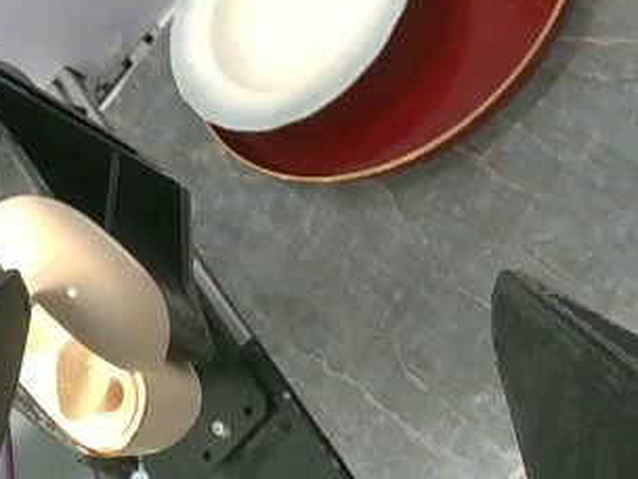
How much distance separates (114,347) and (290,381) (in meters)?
0.367

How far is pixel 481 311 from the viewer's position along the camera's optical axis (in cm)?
46.4

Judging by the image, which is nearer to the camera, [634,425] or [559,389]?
[634,425]

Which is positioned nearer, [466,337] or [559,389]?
[559,389]

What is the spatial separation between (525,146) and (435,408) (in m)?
0.157

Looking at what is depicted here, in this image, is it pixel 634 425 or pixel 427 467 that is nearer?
pixel 634 425

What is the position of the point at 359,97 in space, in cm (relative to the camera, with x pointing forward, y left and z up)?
(52.5, -2.6, 9.1)

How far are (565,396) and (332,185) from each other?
1.411 feet

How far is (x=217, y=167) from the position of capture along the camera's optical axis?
0.606m

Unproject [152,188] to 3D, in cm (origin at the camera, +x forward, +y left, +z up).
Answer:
(23.5, 4.8, 1.5)

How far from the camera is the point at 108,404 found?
6.48 inches

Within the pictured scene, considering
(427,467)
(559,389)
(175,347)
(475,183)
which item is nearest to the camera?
(559,389)

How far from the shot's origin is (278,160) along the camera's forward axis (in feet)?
1.818

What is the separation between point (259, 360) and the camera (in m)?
0.535

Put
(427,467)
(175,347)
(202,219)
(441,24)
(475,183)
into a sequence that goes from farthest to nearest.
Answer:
(202,219) → (441,24) → (475,183) → (427,467) → (175,347)

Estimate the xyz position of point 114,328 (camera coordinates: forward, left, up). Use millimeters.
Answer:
(158, 40, -17)

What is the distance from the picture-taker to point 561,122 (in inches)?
18.49

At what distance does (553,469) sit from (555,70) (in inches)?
15.56

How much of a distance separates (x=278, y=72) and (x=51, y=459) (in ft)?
1.076

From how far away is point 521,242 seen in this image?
1.520 feet

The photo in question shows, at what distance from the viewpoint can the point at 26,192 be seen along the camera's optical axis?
0.626 ft

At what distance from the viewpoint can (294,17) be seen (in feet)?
1.898

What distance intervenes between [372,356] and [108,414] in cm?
33.8
